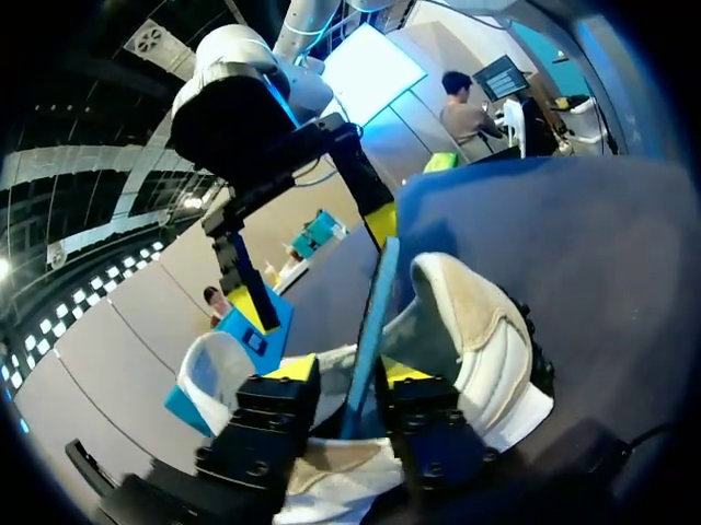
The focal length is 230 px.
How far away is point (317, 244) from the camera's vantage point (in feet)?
5.438

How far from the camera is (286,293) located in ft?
3.175

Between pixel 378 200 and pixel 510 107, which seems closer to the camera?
pixel 378 200

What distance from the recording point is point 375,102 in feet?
4.704

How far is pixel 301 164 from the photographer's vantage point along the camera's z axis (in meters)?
0.143

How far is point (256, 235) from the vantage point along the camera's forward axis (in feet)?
7.878

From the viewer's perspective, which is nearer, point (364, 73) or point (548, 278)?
point (548, 278)

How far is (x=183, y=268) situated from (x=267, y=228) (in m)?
1.052

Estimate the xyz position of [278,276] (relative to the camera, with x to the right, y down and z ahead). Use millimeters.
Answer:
(-591, 69, 1902)

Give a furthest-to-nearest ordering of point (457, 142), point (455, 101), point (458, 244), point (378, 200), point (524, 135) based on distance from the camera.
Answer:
1. point (457, 142)
2. point (455, 101)
3. point (524, 135)
4. point (458, 244)
5. point (378, 200)

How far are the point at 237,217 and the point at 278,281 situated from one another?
178.2 cm

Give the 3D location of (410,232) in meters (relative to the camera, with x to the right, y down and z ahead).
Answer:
(0.131, -0.076, 0.478)

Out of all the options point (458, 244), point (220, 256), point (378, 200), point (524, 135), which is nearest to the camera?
point (378, 200)

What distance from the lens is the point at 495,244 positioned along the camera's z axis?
24.2 cm

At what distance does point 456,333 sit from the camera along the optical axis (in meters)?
0.070

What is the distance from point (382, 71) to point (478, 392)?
6.196ft

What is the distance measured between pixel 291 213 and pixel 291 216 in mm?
24

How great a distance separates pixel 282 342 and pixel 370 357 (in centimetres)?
46.1

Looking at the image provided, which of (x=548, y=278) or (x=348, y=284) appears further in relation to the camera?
(x=348, y=284)

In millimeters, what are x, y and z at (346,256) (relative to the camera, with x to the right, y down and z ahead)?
(-6, -35, 702)

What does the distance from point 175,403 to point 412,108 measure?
2.195 metres

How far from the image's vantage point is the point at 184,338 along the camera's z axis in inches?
66.52

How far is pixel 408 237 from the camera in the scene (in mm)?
465
